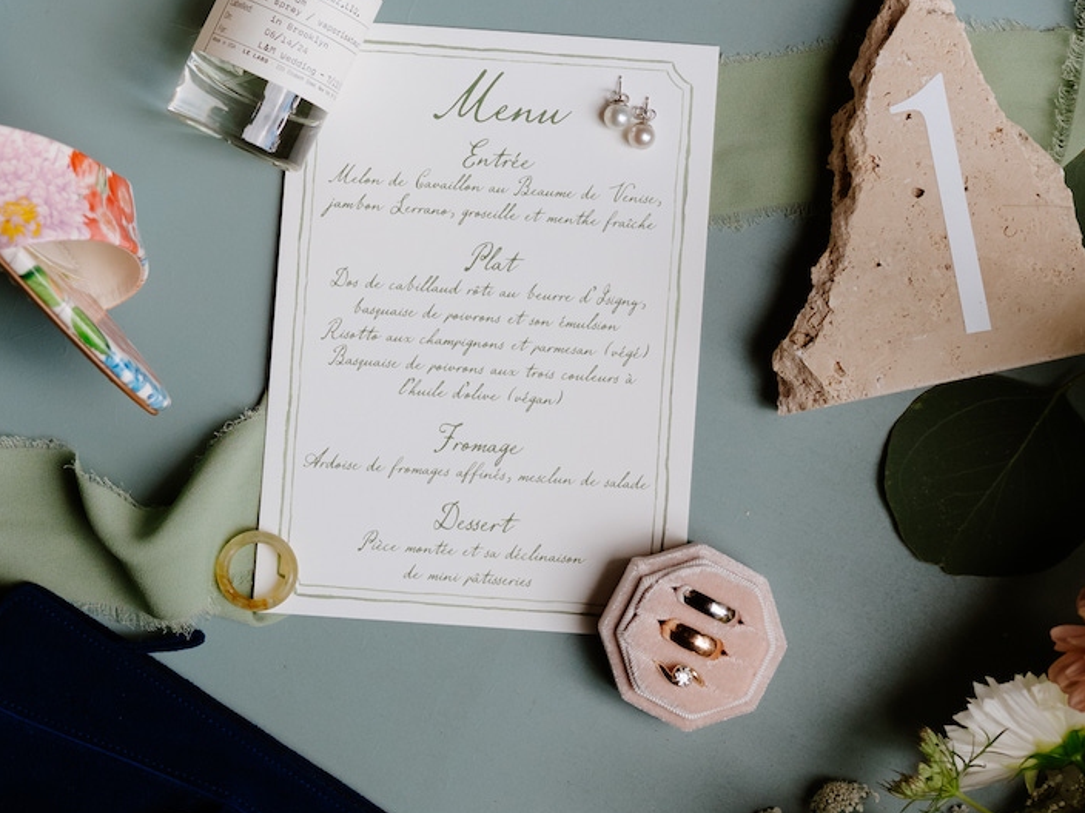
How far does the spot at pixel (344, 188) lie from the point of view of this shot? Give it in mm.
537 millimeters

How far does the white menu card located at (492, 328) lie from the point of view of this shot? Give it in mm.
536 millimeters

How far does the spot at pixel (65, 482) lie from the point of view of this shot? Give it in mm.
530 millimeters

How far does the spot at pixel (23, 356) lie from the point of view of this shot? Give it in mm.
537 millimeters

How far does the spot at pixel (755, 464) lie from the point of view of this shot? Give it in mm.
537 millimeters

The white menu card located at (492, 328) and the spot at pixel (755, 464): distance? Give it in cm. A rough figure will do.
9 centimeters

